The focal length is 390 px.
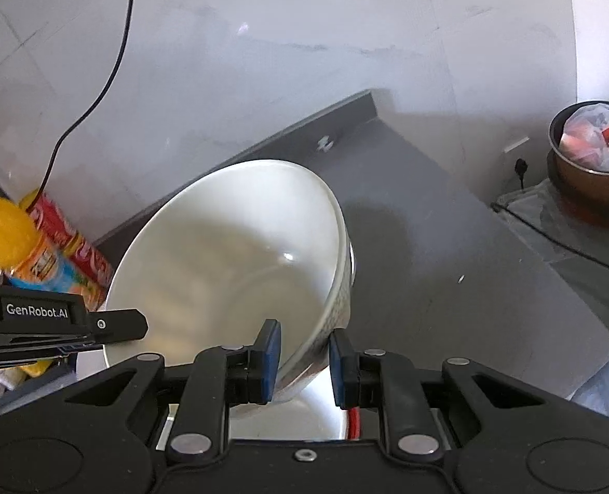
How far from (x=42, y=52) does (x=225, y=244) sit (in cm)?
44.6

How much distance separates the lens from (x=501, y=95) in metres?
0.666

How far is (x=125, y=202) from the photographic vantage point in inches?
22.81

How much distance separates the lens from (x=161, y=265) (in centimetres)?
21.8

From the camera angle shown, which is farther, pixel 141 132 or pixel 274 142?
pixel 274 142

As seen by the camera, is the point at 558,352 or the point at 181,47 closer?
the point at 558,352

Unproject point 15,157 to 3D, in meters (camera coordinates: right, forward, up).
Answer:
(-0.450, 0.464, 0.136)

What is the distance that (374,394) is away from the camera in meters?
0.092

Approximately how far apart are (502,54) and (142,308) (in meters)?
0.746

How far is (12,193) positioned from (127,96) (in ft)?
0.850

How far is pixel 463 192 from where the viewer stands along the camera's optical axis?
16.78 inches

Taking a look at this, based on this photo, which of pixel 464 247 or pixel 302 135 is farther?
pixel 302 135

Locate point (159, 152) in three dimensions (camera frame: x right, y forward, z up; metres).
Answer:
(-0.223, 0.549, 0.144)

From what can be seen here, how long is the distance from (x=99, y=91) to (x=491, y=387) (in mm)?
568

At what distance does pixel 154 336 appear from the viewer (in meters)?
0.200

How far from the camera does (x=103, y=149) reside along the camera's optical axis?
0.515 m

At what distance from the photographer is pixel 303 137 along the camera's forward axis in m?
0.590
